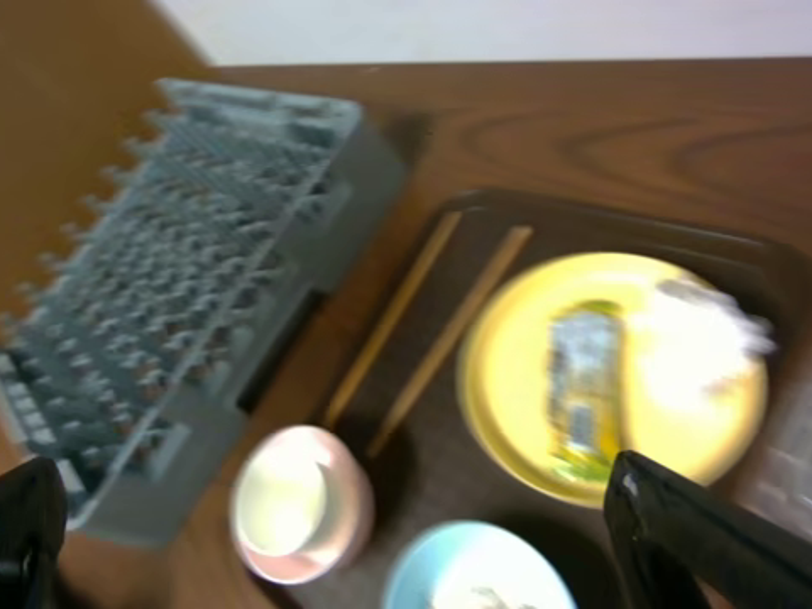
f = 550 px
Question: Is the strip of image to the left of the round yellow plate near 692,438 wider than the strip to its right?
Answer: Yes.

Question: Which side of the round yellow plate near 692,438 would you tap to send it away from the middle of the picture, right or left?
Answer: Left.

